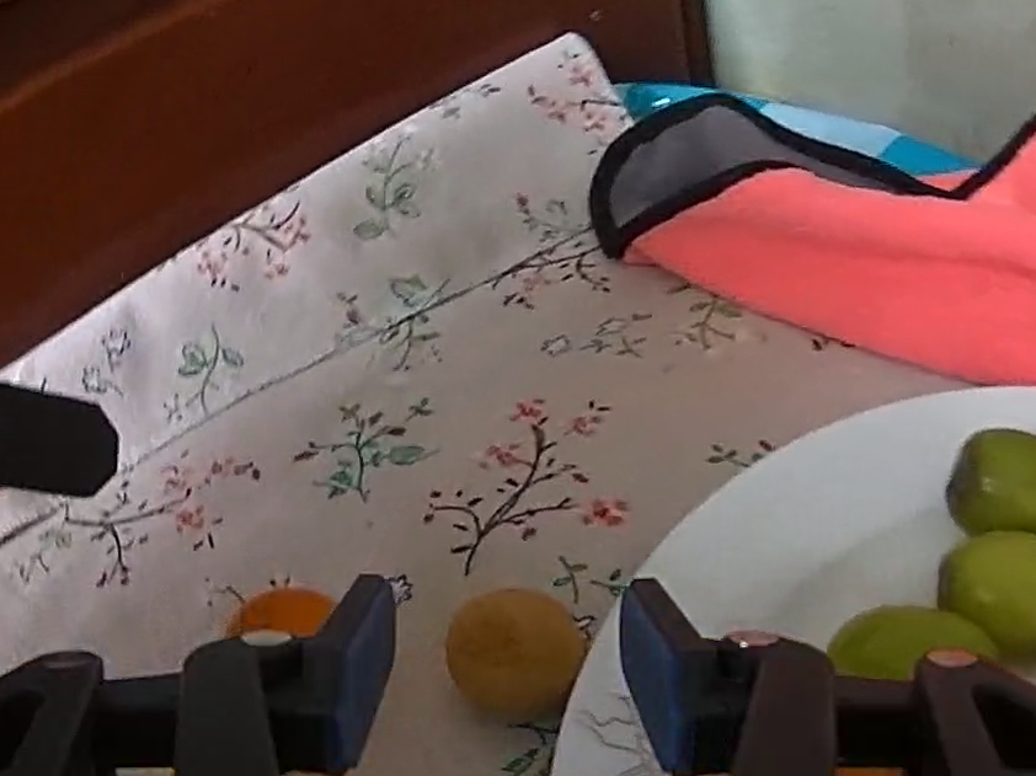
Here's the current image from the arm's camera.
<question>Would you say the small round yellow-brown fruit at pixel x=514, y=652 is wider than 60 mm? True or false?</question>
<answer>False</answer>
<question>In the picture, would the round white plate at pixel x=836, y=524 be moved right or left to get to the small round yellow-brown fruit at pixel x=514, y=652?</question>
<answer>Left</answer>
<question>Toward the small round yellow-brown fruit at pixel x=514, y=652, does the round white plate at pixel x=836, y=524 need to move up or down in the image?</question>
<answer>Down</answer>
